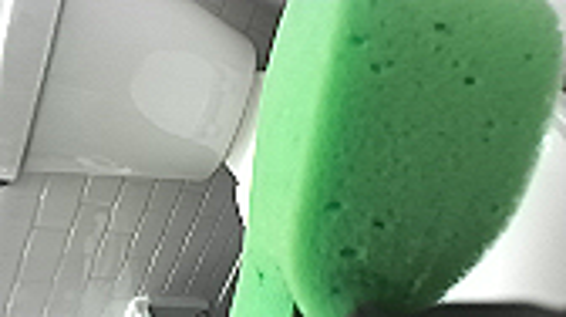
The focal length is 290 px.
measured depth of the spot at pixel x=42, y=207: 0.694 m
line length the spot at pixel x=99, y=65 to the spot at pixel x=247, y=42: 0.289 m
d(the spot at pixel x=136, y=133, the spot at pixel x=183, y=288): 0.712 m
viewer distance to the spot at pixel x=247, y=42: 0.620 m
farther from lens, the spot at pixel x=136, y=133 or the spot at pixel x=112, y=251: the spot at pixel x=112, y=251
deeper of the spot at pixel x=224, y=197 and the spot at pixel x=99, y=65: the spot at pixel x=224, y=197
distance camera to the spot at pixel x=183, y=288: 1.039 m
